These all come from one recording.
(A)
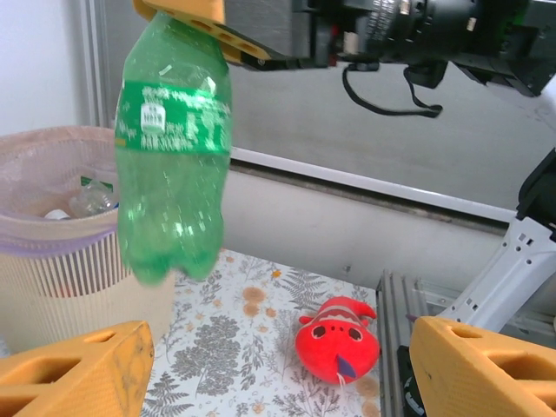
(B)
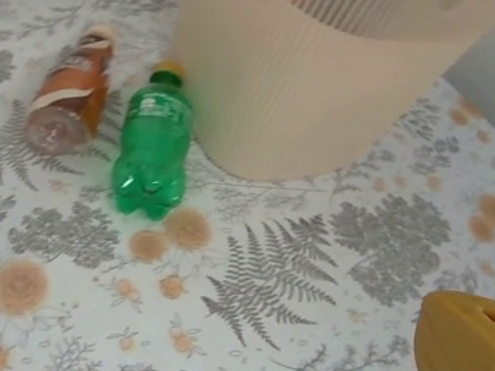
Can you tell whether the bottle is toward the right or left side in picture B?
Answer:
Left.
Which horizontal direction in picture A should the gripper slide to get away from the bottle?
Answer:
Right.
